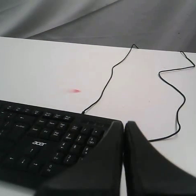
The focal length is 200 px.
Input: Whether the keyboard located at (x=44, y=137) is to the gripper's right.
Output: No.
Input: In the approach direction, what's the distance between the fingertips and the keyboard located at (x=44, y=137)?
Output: About 6.9 inches.
